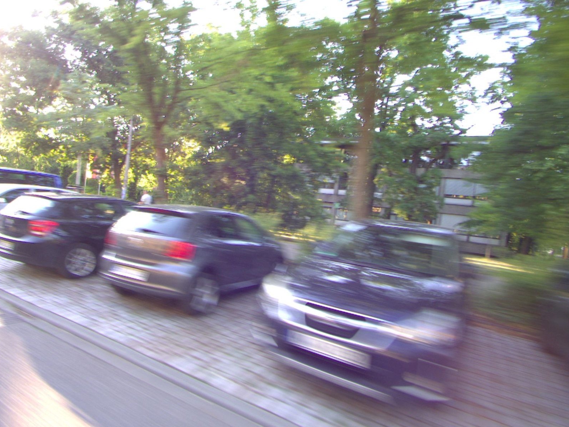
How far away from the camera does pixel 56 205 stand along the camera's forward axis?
565 centimetres

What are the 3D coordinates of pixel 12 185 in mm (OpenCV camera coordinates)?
(-7656, -772, 9462)

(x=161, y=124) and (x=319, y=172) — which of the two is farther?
(x=319, y=172)

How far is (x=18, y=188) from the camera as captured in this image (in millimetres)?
9272

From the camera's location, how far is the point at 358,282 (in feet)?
10.6

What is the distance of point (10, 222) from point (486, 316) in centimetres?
826

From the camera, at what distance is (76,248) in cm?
575

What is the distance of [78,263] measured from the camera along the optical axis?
19.3 ft

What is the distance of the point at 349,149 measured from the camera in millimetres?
8008

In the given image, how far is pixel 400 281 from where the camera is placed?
3306 mm

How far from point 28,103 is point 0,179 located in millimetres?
14063

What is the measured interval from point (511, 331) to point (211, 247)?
4961 millimetres

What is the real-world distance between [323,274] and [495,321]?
4300 millimetres

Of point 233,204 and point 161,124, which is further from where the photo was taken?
point 233,204

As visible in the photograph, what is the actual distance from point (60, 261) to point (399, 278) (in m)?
5.27

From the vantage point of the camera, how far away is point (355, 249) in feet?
17.3

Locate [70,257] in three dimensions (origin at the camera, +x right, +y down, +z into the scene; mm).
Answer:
(-3600, 704, 5674)

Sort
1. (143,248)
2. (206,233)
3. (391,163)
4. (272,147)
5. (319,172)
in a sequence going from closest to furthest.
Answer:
(143,248) < (206,233) < (272,147) < (319,172) < (391,163)

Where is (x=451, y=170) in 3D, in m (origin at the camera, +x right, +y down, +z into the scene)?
(17.92, -4.39, 38.95)

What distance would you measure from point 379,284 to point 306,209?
575 inches

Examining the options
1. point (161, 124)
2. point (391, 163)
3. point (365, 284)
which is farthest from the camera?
point (391, 163)

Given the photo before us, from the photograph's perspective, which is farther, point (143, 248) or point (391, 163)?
point (391, 163)

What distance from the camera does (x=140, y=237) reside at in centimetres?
454
